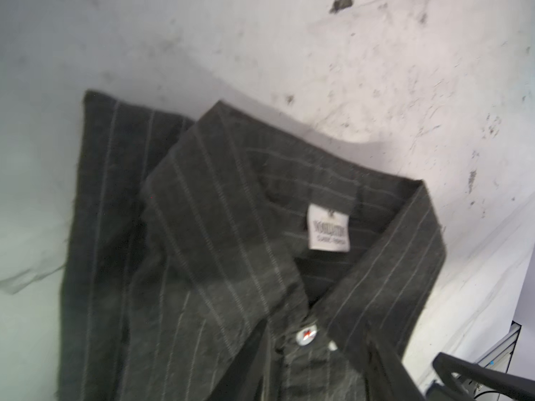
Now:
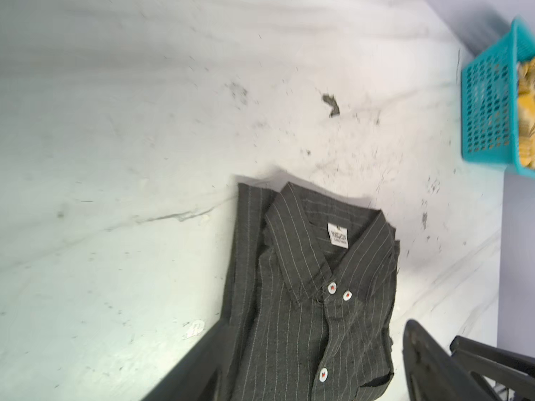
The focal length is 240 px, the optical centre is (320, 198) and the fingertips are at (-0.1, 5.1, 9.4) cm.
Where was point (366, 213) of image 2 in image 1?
[392, 185]
